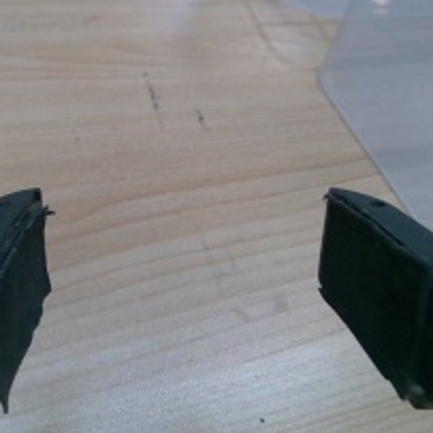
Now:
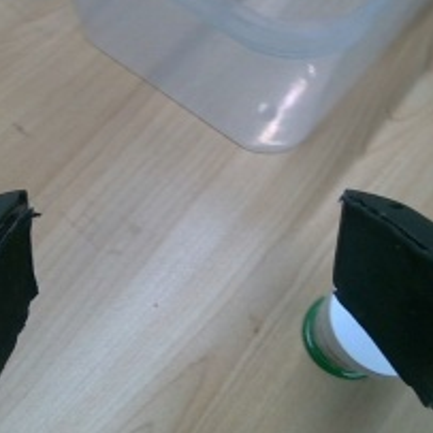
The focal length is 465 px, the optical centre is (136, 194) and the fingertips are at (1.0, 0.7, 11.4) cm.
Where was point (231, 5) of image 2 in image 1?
out of view
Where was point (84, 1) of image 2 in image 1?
[345, 52]
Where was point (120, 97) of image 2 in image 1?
[332, 155]
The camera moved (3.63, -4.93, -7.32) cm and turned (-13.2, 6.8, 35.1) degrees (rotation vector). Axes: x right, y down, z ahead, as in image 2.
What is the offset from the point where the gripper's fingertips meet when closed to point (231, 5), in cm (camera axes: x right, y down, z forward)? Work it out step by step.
Match in image 1: out of view, so can't triangulate
Estimated depth ≈ 18.5 cm
Right of the camera = (x - centre x) · depth / focal length = (231 - 136) · 18.5 / 465 = 3.8 cm
Down from the camera = (y - centre y) · depth / focal length = (5 - 194) · 18.5 / 465 = -7.5 cm
From the fingertips = (right, down, depth) - fingertips = (3.8, -7.5, 18.5) - (1.0, 0.7, 11.4) = (2.8, -8.2, 7.1) cm
Between the fingers? no
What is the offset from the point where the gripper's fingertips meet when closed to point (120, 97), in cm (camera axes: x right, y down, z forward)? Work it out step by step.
Match in image 1: (332, 155)
Lens distortion: small
Without the rotation = (332, 155) rotated by (13.2, -6.8, -35.1) degrees = (193, -42)
Shift in y = -42 - 97 = -139 px
Pixels from centre = -42 - 194 = -236 px
Depth = (focal length · move down - pixels from centre · move ahead) / shift = (465 · (-4.93) - (-236) · (-7.32)) / (-139) = (-2292.45 - 1727.52) / (-139) = -4019.97 / (-139) = 28.9 cm
Right of the camera = (x - centre x) · depth / focal length = (120 - 136) · 28.9 / 465 = -1.0 cm
Down from the camera = (y - centre y) · depth / focal length = (97 - 194) · 28.9 / 465 = -6.0 cm
From the fingertips = (right, down, depth) - fingertips = (-1.0, -6.0, 28.9) - (1.0, 0.7, 11.4) = (-2.0, -6.7, 17.5) cm
Between the fingers? no
